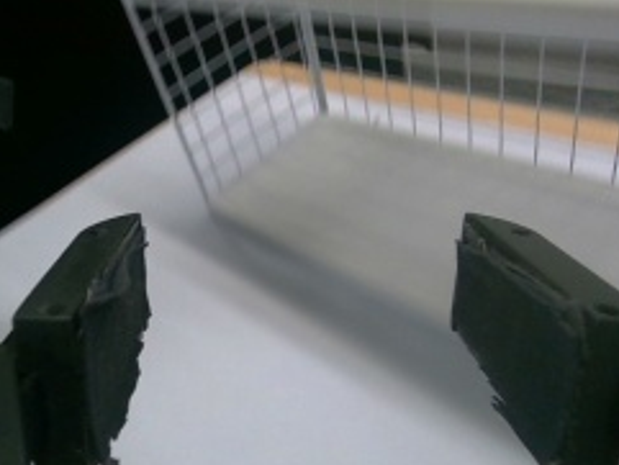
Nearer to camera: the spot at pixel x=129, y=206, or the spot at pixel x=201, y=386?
The spot at pixel x=201, y=386
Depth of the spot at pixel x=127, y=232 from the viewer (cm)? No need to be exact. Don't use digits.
Ten centimetres
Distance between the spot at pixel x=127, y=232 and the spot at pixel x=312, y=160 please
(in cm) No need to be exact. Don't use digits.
Forty centimetres
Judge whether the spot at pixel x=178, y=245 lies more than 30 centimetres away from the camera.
Yes
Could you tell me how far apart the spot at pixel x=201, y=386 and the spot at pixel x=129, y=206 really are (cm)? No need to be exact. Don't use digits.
Twenty-three centimetres
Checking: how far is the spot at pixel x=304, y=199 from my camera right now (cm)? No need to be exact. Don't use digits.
Forty-five centimetres
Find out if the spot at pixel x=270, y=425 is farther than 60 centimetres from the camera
No
